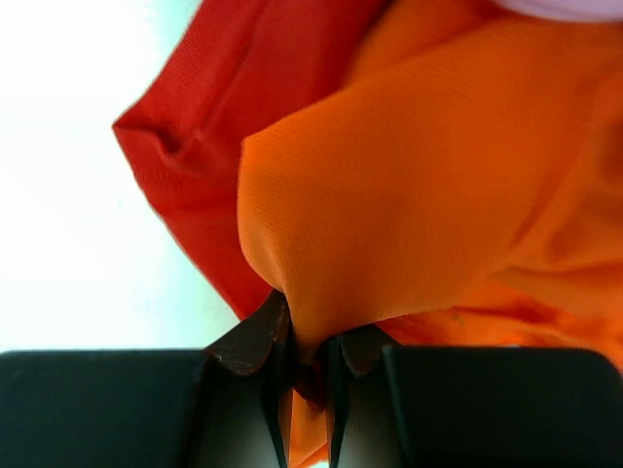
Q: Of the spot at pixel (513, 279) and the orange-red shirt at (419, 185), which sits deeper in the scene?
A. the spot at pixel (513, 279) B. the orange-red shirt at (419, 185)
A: A. the spot at pixel (513, 279)
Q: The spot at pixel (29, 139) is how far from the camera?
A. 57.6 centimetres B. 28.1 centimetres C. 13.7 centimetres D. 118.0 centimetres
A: C. 13.7 centimetres
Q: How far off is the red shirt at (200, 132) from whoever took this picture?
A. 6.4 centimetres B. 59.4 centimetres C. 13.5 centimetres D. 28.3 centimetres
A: C. 13.5 centimetres
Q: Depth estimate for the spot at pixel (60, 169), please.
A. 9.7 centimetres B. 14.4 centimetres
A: B. 14.4 centimetres
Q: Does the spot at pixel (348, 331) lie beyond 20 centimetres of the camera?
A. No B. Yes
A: A. No
